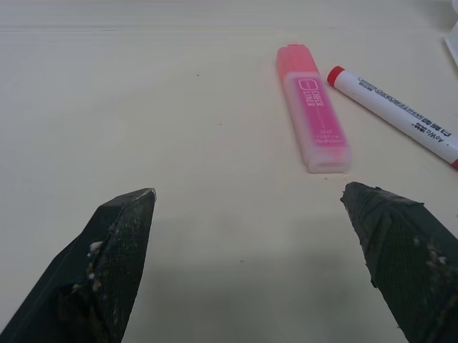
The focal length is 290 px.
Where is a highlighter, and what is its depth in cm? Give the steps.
Position in the image: (313, 116)
Edges: (290, 117), (330, 103)
Apparent size = √((330 - 290)² + (117 - 103)²) = 42 px
Actual size ≈ 2.4 cm
Depth = focal length · actual size / apparent size = 290 · 2.4 / 42 = 16.6 cm
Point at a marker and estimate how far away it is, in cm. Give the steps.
Position in the image: (394, 113)
Edges: (391, 125), (404, 104)
Apparent size = √((404 - 391)² + (125 - 104)²) = 25 px
Actual size ≈ 1.4 cm
Depth = focal length · actual size / apparent size = 290 · 1.4 / 25 = 16.2 cm
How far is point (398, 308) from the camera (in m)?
0.072
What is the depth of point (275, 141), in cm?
16.8
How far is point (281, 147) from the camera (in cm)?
16.5
